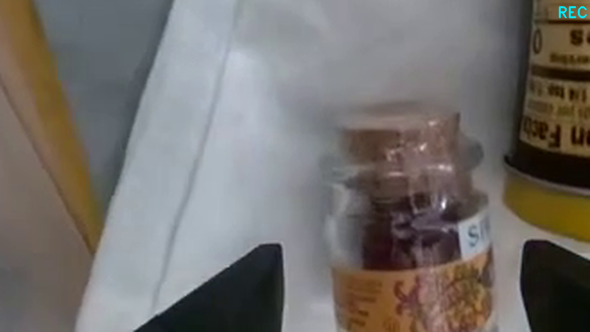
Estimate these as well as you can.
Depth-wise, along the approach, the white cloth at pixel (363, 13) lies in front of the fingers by 5 centimeters.
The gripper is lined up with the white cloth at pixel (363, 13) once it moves 1 centimeter left and 4 centimeters up.
